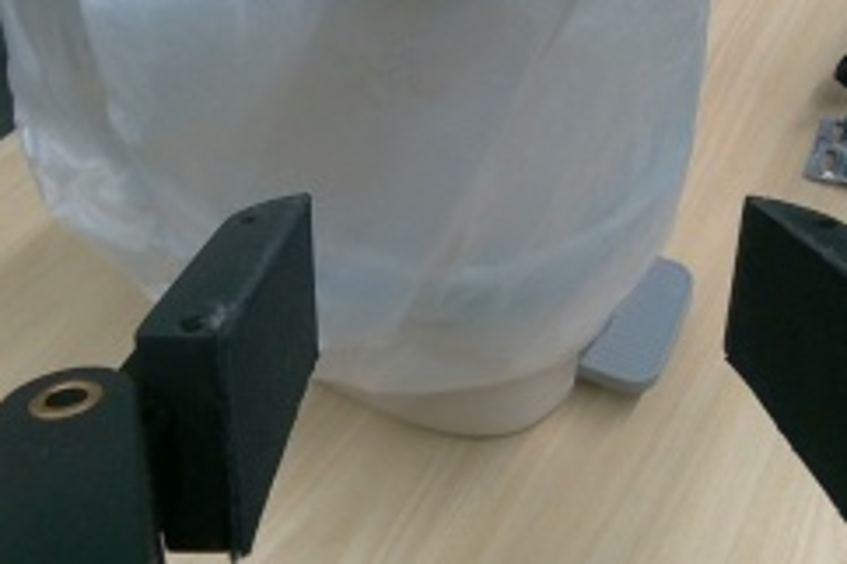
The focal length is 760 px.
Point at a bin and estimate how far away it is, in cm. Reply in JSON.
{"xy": [418, 96], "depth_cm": 17.6}
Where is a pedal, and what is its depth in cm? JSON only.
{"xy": [635, 327], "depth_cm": 32.7}
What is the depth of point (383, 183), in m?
0.196
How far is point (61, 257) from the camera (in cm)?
42.2
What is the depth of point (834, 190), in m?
0.407
